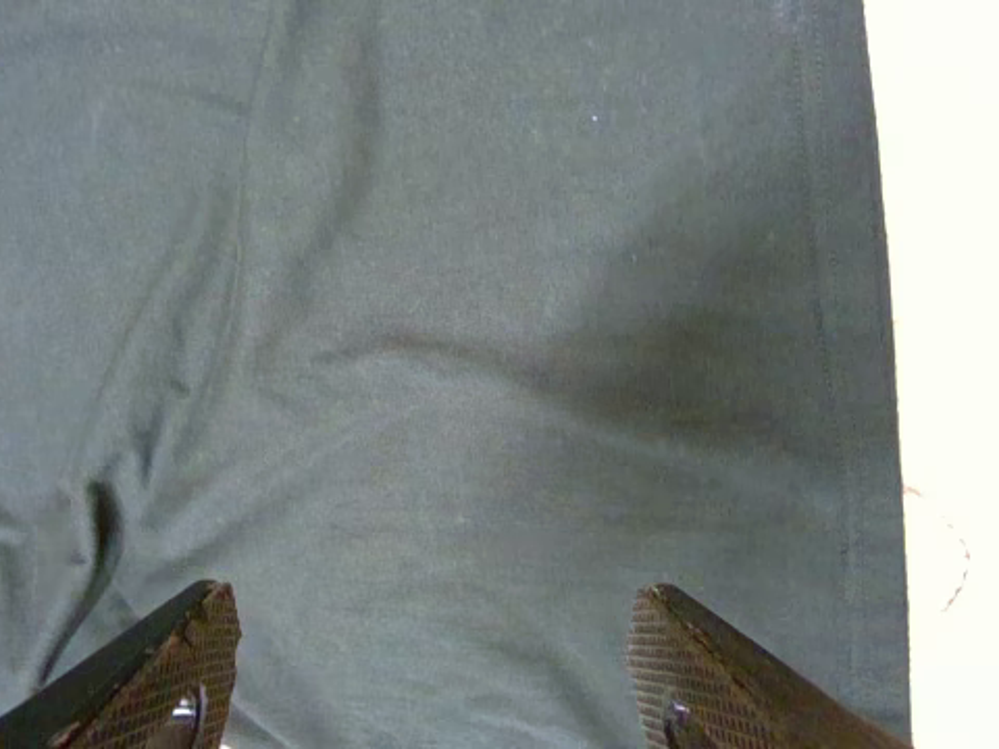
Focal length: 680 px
- Determine whether the fabric at (361, 315) is within 8.2 cm of the end-effector fingertips. Write 1 for yes and 0 for no.
- 0
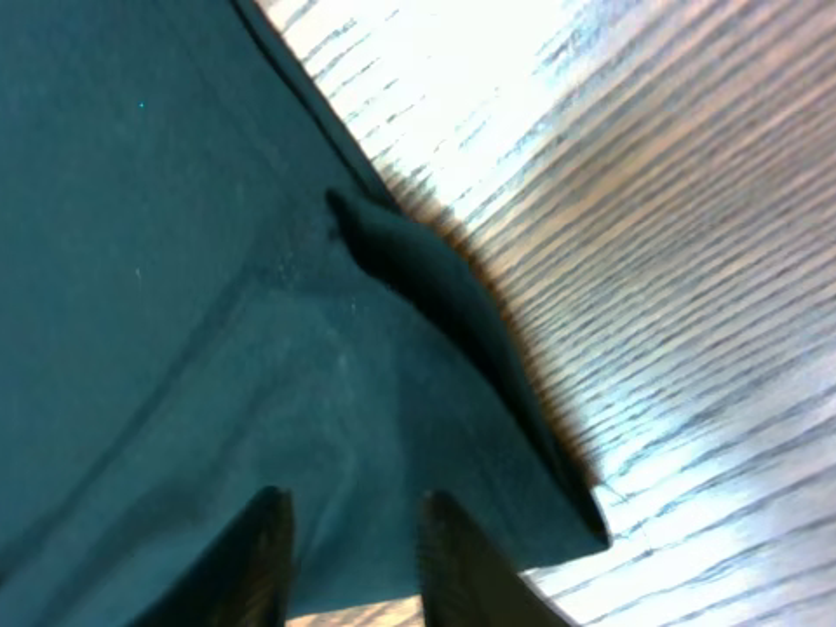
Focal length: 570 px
- Determine whether the dark cloth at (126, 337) is within 5 cm of the end-effector fingertips. Write 1 for yes and 0 for no.
- 0
